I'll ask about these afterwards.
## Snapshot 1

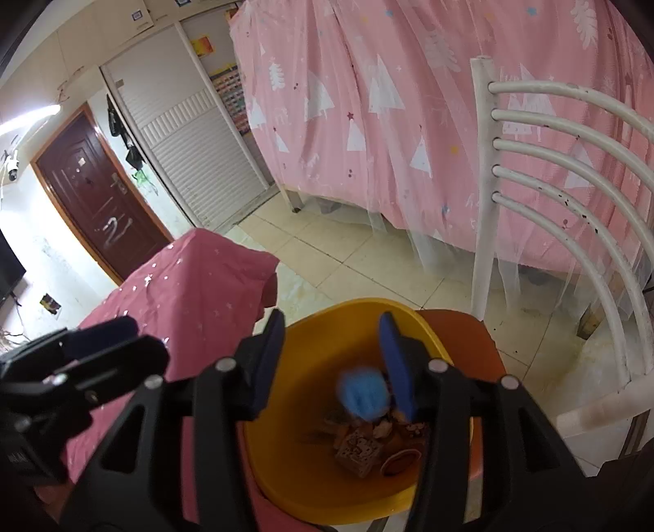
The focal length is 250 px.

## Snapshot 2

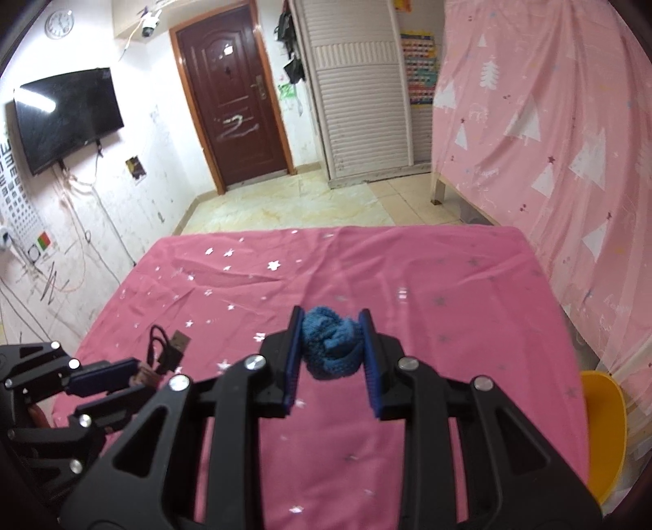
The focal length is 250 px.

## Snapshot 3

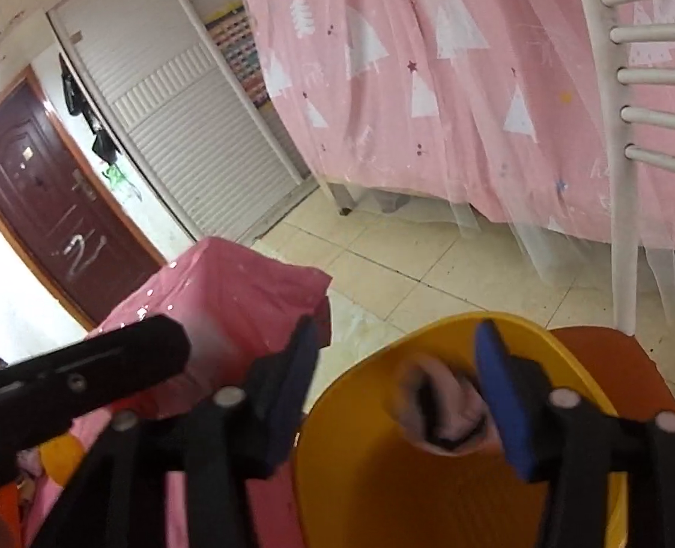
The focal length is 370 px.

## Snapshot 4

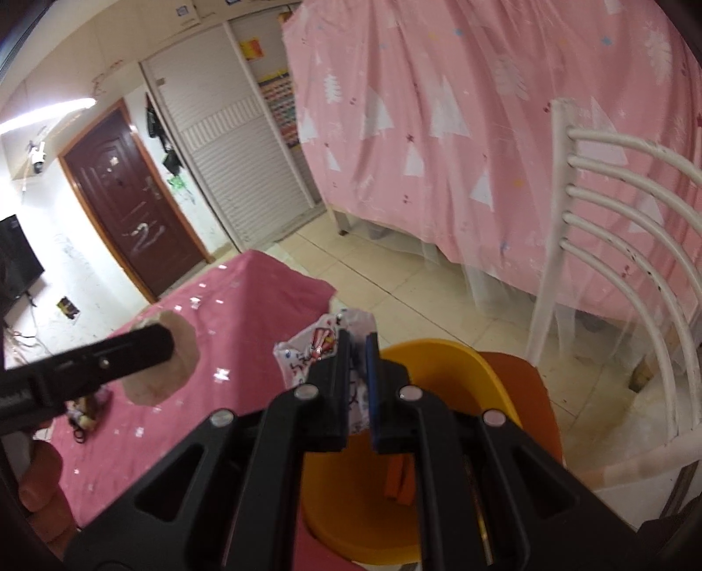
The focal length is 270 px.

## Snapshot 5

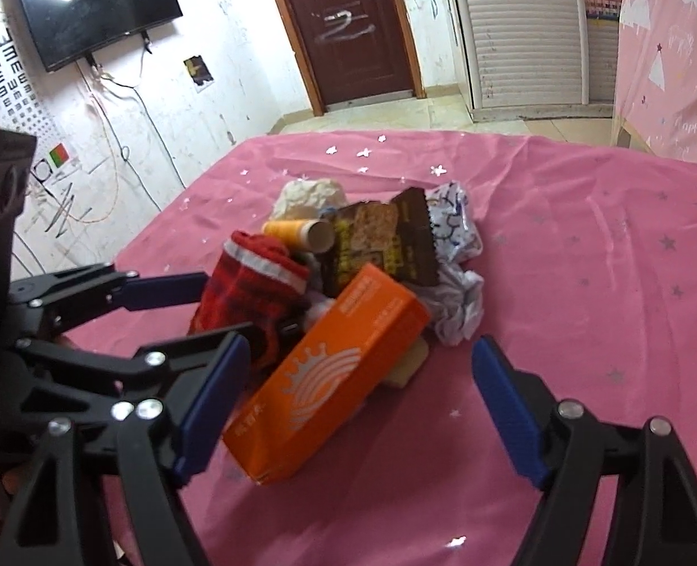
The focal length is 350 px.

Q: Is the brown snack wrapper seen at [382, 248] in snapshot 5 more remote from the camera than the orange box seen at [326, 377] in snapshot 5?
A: Yep
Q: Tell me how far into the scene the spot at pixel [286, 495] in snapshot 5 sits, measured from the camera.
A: 4.8 inches
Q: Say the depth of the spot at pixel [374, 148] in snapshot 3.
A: 49.9 inches
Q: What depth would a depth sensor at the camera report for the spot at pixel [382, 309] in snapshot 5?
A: 4.7 inches
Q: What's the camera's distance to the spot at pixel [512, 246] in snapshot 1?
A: 24.0 inches
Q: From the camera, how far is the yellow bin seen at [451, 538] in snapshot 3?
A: 11.9 inches
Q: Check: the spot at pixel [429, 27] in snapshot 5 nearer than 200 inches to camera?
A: Yep
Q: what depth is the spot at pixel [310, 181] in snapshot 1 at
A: 54.1 inches
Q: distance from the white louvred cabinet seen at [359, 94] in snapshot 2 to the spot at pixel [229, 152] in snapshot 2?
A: 58.8 inches
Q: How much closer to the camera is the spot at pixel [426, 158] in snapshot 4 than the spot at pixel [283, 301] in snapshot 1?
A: 13.8 inches
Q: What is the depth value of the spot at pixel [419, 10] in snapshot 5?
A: 70.8 inches
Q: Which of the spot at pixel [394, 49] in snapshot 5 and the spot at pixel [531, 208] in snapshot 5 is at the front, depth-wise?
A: The spot at pixel [531, 208] in snapshot 5
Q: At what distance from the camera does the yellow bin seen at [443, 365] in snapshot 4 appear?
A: 11.5 inches
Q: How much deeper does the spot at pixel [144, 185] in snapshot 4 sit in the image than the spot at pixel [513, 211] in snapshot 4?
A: 47.4 inches
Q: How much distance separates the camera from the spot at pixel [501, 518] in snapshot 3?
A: 11.4 inches
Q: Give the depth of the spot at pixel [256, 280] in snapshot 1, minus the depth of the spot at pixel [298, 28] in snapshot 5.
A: -67.1 inches
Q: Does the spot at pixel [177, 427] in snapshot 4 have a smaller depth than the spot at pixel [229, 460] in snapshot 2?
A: Nope
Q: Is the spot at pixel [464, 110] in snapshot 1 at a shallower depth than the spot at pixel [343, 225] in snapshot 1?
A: Yep
